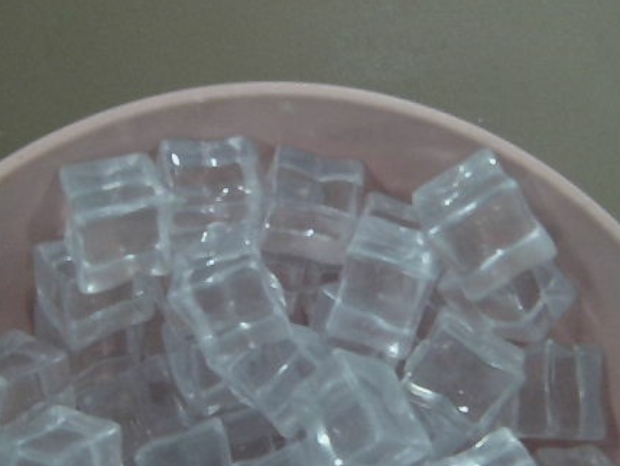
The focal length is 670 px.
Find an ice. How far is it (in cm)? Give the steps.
Position in the image: (487, 236)
Endpoints: (447, 169), (513, 278)
Size in pixels = sqrt((513 - 447)**2 + (278 - 169)**2) = 127 px
True size ~ 3.5 cm
Depth = focal length * true size / size in pixels = 670 * 3.5 / 127 = 18.5 cm
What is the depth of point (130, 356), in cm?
18.1
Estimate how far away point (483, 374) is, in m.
0.186
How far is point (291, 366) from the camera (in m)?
0.176
